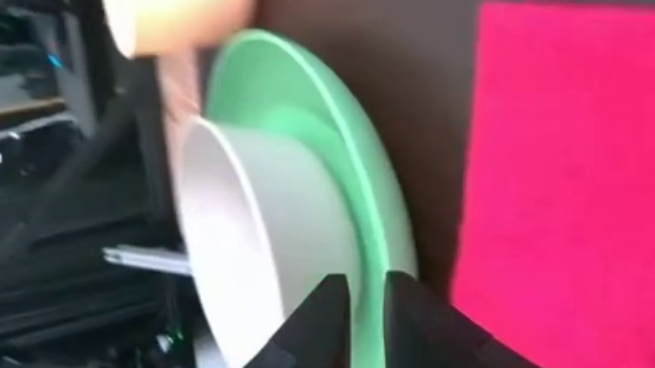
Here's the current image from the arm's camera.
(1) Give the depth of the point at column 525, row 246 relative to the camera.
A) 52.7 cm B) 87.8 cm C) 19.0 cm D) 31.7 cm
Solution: C) 19.0 cm
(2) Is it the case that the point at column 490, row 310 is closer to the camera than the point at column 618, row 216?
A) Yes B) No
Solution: B) No
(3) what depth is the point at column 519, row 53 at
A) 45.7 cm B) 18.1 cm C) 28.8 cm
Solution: B) 18.1 cm
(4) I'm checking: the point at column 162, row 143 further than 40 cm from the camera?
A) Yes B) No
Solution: A) Yes
